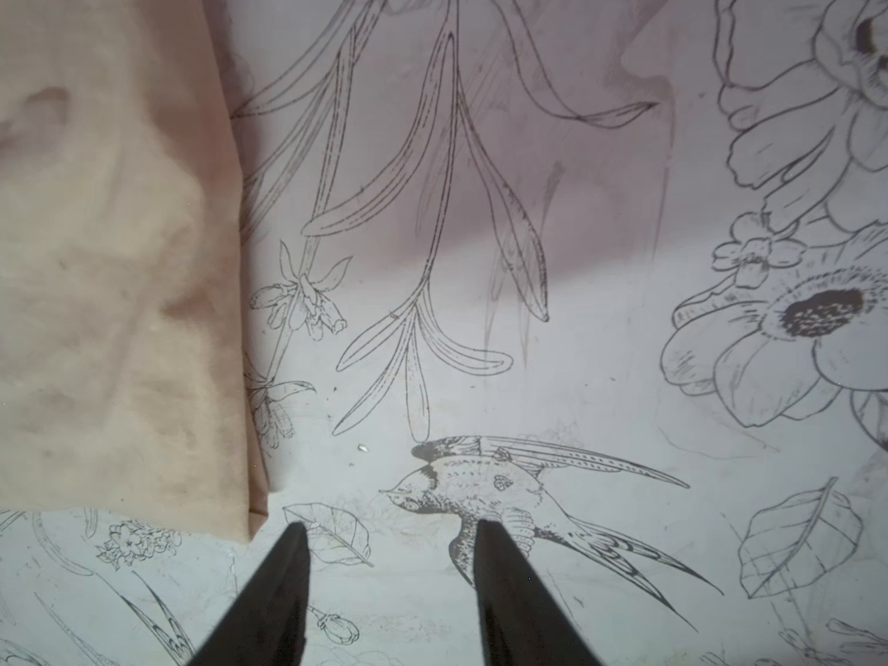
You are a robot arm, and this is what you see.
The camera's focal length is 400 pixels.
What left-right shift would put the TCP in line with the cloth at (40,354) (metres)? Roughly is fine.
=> left 0.14
